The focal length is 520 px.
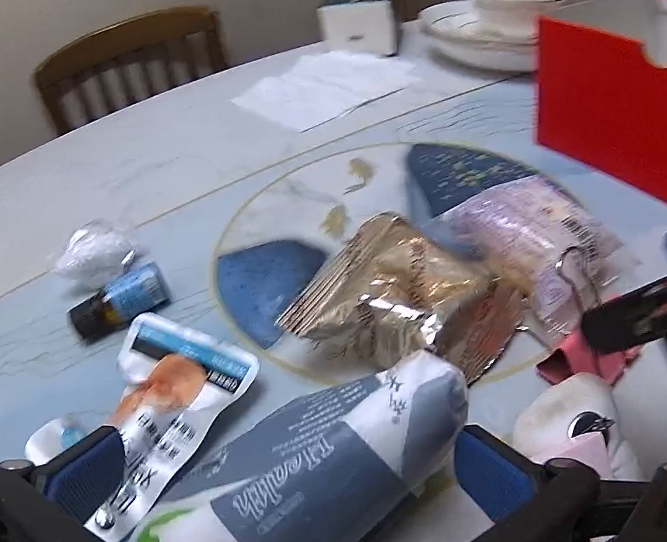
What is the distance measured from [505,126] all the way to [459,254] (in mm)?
215

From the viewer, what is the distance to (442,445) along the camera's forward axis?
5.98 inches

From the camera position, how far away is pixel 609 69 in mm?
315

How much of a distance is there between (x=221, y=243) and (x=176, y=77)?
1.017 meters

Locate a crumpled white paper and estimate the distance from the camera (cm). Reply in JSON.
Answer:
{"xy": [93, 253], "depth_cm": 31.9}

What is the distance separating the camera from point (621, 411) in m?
0.213

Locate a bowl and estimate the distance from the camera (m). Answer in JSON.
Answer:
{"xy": [493, 21], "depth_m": 0.516}

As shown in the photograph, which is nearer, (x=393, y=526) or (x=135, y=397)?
(x=393, y=526)

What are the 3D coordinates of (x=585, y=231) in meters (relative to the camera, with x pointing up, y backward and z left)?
(0.022, -0.253, -0.133)

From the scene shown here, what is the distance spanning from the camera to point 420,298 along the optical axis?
22.7 centimetres

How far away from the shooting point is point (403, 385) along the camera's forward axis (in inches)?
5.86

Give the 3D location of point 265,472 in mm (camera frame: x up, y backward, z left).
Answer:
(-56, -139, 19)

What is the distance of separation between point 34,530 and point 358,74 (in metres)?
0.572

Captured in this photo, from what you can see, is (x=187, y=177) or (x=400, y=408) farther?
(x=187, y=177)

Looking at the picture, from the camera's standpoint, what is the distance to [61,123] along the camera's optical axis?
3.621 feet

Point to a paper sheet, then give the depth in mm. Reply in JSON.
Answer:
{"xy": [328, 84], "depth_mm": 552}

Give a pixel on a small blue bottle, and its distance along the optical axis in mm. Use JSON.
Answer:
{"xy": [125, 298], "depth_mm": 291}

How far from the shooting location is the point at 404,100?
0.504 meters

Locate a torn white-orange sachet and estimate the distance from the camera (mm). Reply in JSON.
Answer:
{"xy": [170, 393], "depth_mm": 241}

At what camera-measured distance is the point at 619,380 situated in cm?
22.6

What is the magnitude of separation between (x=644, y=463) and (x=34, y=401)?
0.320m

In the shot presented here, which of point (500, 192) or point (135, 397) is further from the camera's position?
point (500, 192)

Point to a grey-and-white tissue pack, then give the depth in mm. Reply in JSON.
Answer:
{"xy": [318, 470], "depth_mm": 138}
